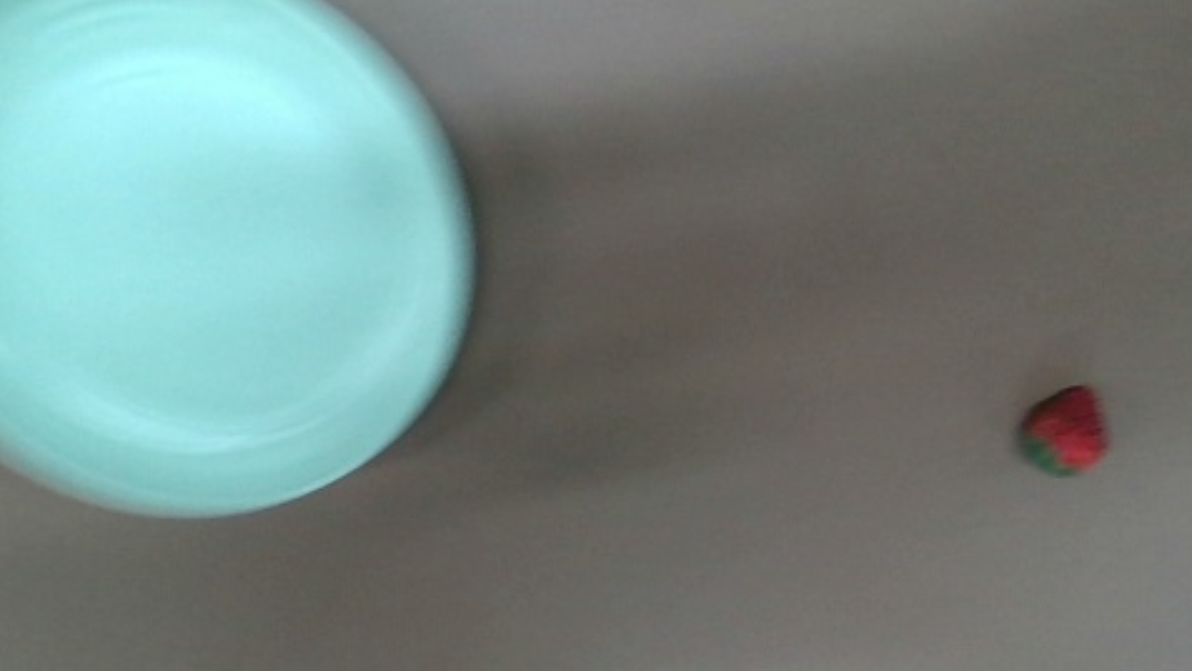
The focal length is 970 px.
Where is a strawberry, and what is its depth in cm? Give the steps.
Position in the image: (1068, 431)
Opposite edges: (1017, 430), (1108, 430)
Span in pixels = 1108 − 1017 = 91 px
Physical span ≈ 3.6 cm
Depth = focal length × physical span / span in pixels = 970 × 3.6 / 91 = 38.4 cm
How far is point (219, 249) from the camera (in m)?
0.355
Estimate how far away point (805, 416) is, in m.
0.410
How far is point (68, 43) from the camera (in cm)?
32.0
